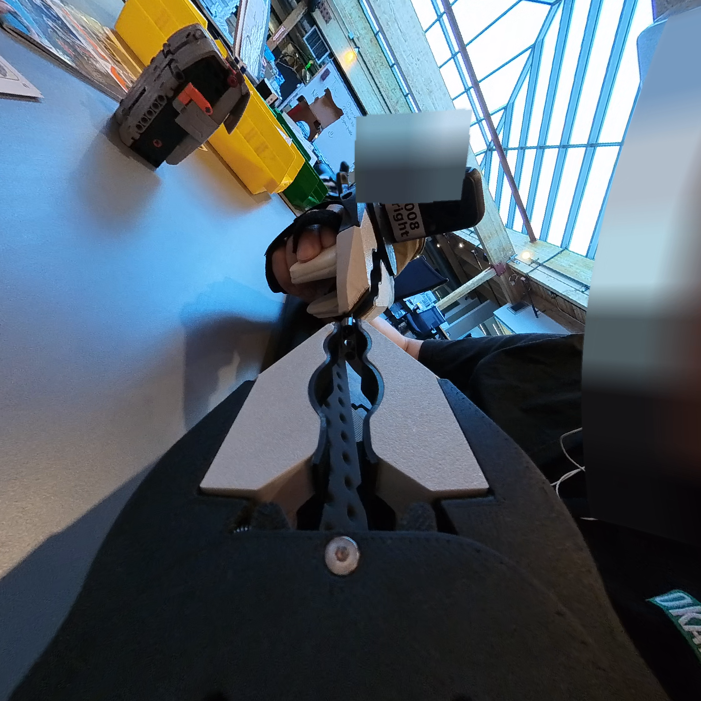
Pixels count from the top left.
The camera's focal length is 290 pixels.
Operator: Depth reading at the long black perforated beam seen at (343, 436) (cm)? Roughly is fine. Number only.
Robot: 25
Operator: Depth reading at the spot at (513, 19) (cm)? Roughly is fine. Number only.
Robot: 488
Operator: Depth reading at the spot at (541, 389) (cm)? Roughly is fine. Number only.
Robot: 34
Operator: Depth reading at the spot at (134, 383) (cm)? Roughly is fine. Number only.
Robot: 14
